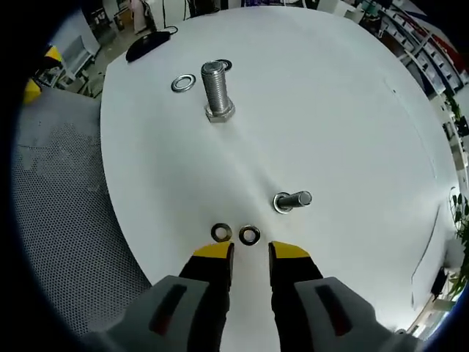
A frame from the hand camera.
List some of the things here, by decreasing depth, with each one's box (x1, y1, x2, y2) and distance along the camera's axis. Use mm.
1. metal washer: [215, 59, 232, 72], 184 mm
2. silver metal bolt: [201, 61, 234, 122], 145 mm
3. metal washer: [239, 225, 261, 246], 137 mm
4. silver metal bolt: [273, 191, 312, 213], 116 mm

